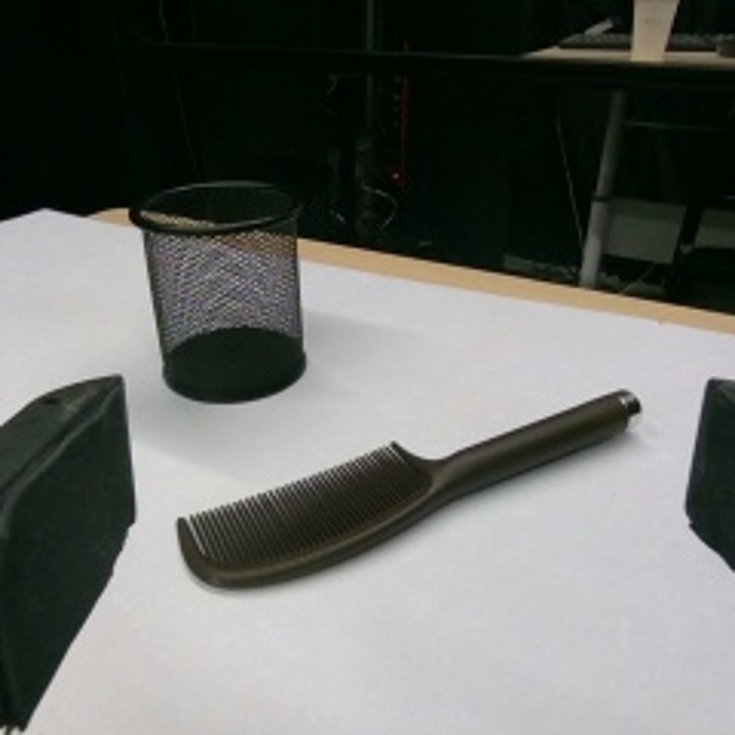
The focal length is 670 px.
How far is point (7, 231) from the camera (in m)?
0.63
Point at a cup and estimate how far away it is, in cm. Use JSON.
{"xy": [222, 289], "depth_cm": 32.8}
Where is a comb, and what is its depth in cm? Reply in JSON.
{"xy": [393, 488], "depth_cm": 28.1}
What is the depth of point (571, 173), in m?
1.84
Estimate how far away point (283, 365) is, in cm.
36.7
